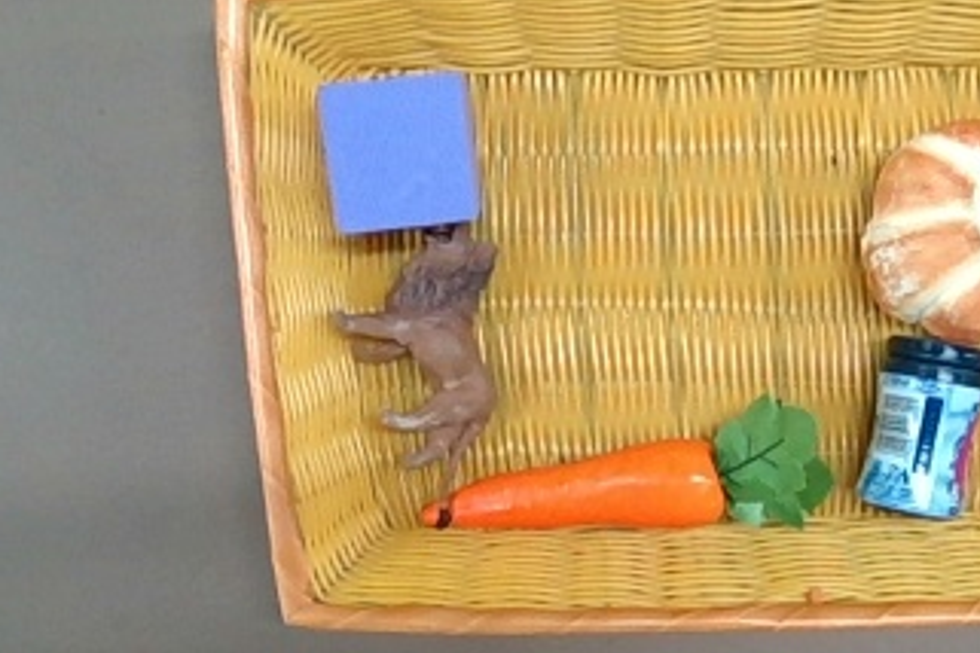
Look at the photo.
the purple block real width: 5.9 centimeters
the croissant near (x=944, y=270) to the purple block near (x=395, y=132) straight line: 24.0 centimeters
